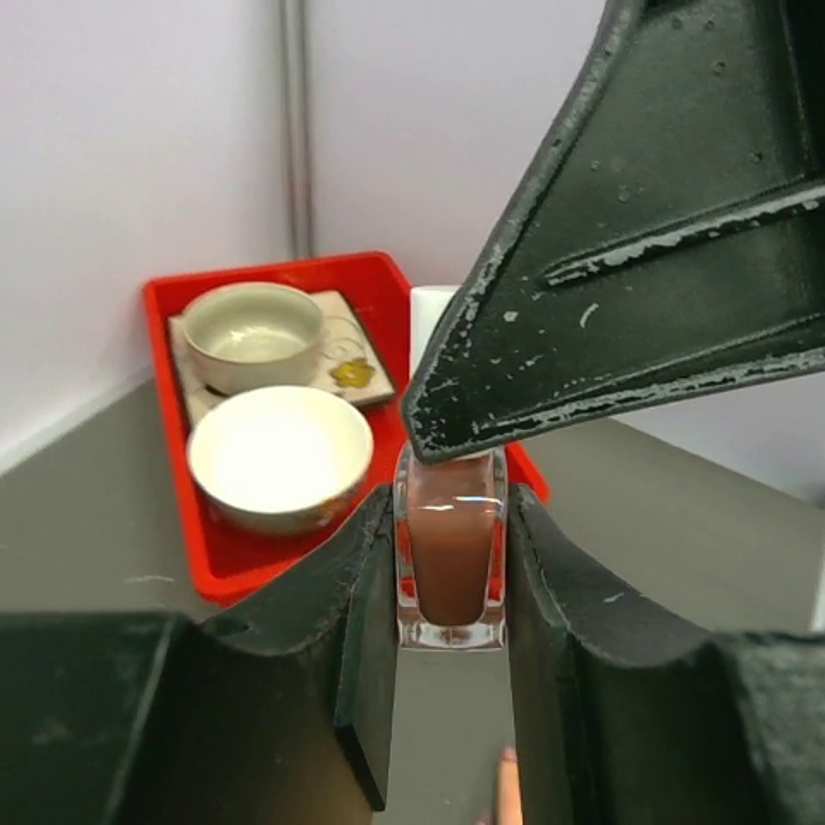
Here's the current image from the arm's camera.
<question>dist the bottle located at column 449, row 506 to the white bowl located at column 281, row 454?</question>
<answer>19.9 in</answer>
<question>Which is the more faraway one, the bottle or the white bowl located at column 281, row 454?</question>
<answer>the white bowl</answer>
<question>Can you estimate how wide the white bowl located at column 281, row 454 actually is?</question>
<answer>6.0 in</answer>
